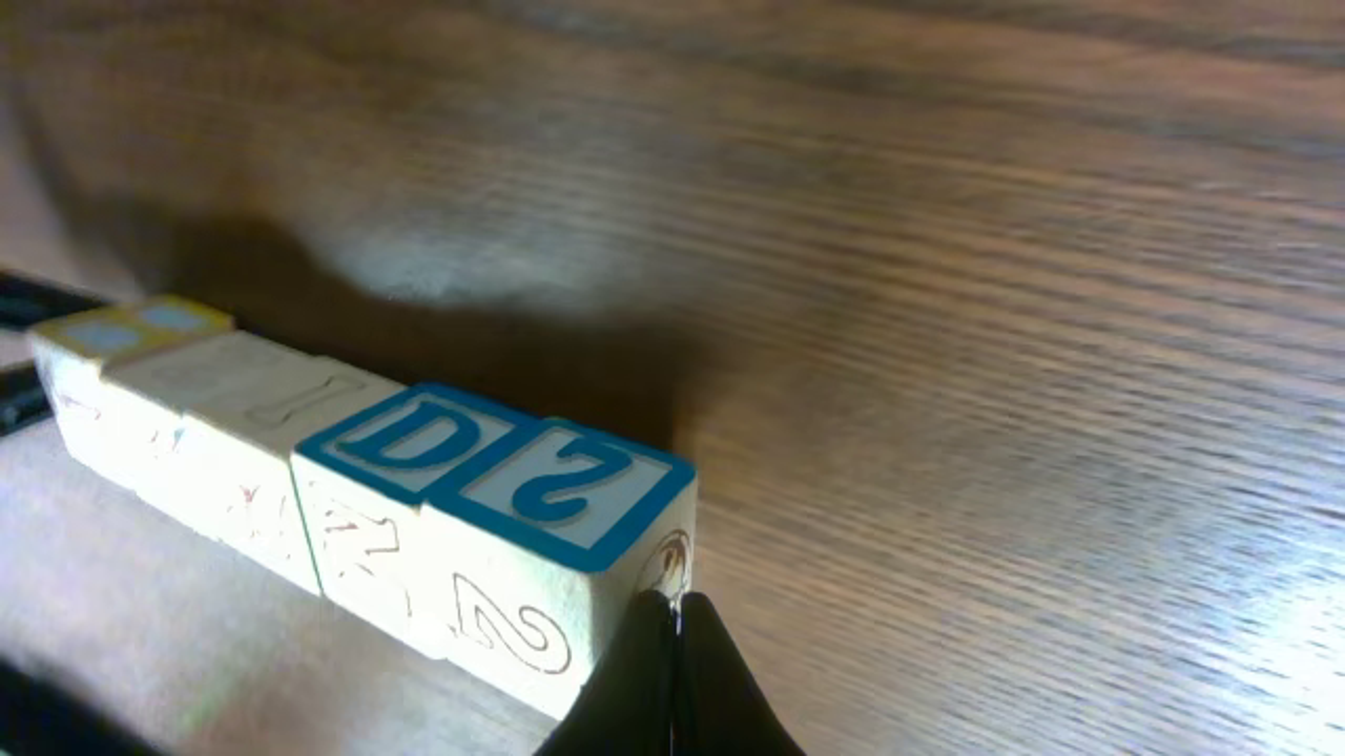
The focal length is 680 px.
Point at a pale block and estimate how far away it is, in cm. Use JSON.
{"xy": [244, 427], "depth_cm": 12.2}
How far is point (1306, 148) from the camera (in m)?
0.073
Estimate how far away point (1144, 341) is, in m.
0.085
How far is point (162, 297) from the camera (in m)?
0.169
